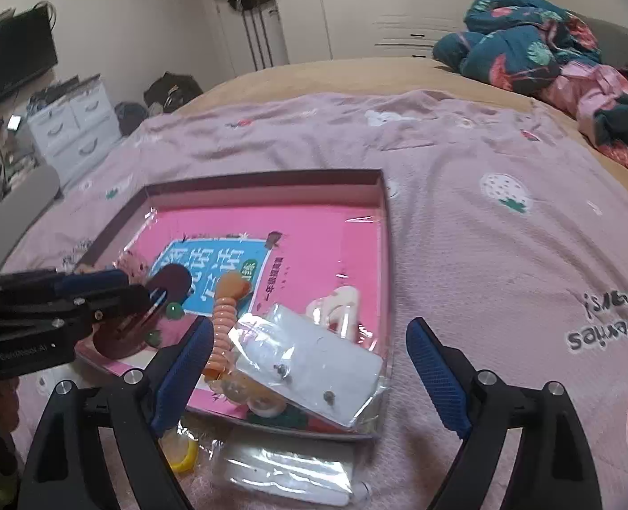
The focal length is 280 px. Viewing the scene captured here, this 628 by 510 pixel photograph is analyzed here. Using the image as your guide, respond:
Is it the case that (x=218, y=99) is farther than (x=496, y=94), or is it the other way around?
(x=218, y=99)

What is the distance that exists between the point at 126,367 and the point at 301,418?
14.4 cm

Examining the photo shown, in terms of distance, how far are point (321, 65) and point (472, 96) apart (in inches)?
33.22

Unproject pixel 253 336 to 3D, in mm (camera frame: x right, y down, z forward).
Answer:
(-30, 40, 129)

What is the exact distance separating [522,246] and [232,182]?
0.978 feet

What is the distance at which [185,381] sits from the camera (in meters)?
0.079

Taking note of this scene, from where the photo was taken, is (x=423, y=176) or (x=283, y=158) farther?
(x=283, y=158)

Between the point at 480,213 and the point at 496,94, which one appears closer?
the point at 480,213

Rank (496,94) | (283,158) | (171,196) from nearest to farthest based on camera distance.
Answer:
(171,196) < (283,158) < (496,94)

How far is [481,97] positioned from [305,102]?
50.1cm

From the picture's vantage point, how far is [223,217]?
0.290m

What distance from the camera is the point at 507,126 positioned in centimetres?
35.2

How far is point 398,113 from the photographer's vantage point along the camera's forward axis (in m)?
0.417

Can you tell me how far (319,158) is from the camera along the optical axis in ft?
1.077

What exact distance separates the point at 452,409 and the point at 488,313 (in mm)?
122

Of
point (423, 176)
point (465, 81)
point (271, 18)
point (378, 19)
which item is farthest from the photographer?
point (271, 18)

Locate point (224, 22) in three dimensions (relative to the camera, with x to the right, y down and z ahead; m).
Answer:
(-1.014, -2.669, 2.162)

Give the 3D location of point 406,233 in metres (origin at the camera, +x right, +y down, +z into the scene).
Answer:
(0.079, -0.018, 0.223)

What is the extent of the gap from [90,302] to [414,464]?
20.1cm

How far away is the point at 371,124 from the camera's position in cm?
39.3

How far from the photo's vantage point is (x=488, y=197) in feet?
0.763

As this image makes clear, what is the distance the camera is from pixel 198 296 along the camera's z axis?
0.703ft

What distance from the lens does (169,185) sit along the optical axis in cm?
30.3
